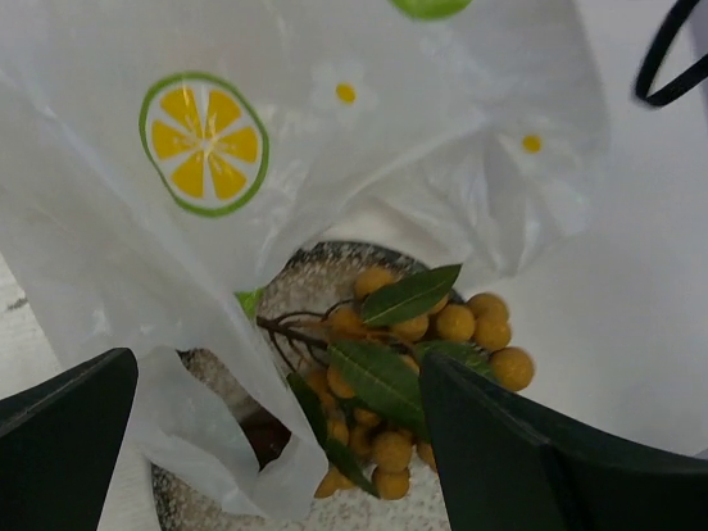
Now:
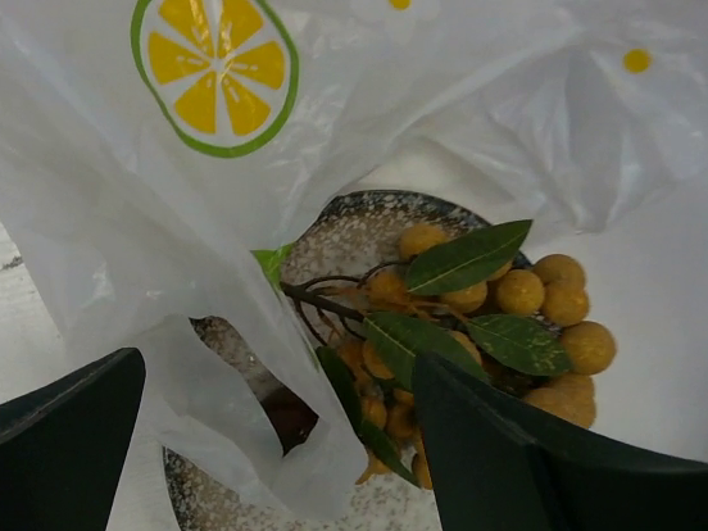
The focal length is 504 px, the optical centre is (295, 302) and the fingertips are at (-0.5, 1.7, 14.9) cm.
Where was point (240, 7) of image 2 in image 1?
[223, 101]
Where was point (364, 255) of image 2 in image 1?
[325, 296]
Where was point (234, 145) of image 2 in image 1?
[217, 207]
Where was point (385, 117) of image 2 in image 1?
[338, 185]
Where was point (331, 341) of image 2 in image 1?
[300, 369]
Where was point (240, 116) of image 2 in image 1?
[222, 184]
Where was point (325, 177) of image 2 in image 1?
[291, 232]
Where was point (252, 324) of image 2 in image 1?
[231, 351]
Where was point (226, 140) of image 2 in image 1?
[211, 203]
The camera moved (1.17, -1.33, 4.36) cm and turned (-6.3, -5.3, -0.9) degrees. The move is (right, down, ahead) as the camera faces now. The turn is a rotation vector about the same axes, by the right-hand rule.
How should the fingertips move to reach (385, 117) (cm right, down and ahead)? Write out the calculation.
In image 1: (338, 185)
Lens distortion: small
With the camera's turn undone = (338, 185) rotated by (6.3, 5.3, 0.9) degrees = (390, 124)
Shift in y = 124 − 117 = 7 px, too small to triangulate
Depth ≈ 21.8 cm
Right of the camera = (x − centre x) × depth / focal length = (385 − 295) × 21.8 / 504 = 3.9 cm
Down from the camera = (y − centre y) × depth / focal length = (117 − 302) × 21.8 / 504 = -8.0 cm
Offset = (right, down, depth) − fingertips = (3.9, -8.0, 21.8) − (-0.5, 1.7, 14.9) = (4.4, -9.7, 6.9) cm
If I closed now, would that point be between the fingertips? no
